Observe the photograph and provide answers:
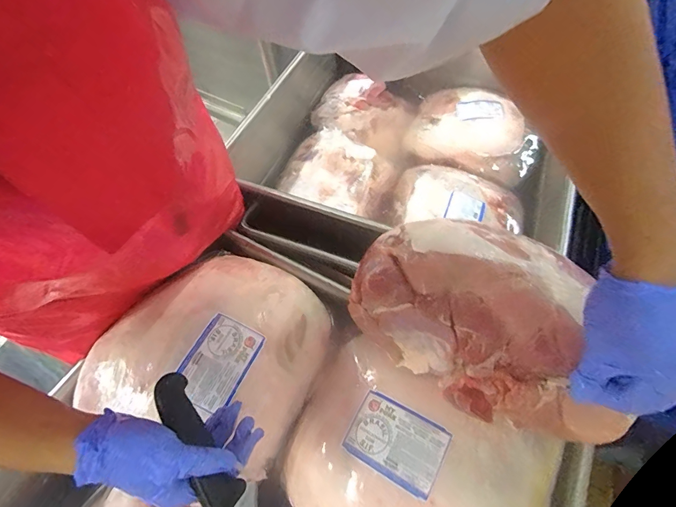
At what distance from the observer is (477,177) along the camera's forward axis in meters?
0.834

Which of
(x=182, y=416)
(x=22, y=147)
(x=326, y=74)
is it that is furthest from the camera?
(x=326, y=74)

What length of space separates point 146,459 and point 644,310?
1.252 feet

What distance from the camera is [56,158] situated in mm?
144

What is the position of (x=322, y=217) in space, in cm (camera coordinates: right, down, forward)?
(-3.1, -7.1, 73.2)

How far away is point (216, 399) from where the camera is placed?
0.437 meters

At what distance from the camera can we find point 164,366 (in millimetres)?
445

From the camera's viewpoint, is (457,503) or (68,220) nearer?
(68,220)

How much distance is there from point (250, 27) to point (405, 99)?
2.876ft

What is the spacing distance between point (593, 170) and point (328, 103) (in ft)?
2.773

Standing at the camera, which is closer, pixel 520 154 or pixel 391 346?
pixel 391 346

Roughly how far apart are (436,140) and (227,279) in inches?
25.42

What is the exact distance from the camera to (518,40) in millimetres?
253

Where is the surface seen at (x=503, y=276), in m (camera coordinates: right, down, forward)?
(0.155, 0.022, 0.346)

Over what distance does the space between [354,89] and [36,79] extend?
100.5cm

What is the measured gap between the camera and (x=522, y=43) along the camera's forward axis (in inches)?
9.93

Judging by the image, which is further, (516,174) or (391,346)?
(516,174)

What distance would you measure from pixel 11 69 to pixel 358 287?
0.320 meters

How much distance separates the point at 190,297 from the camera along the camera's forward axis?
50.1cm

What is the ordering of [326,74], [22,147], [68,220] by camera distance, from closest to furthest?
[22,147]
[68,220]
[326,74]

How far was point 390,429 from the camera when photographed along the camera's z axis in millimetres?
422

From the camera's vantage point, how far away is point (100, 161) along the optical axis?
0.155 metres

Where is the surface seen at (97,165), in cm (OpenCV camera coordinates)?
(-10.1, -3.7, 15.5)
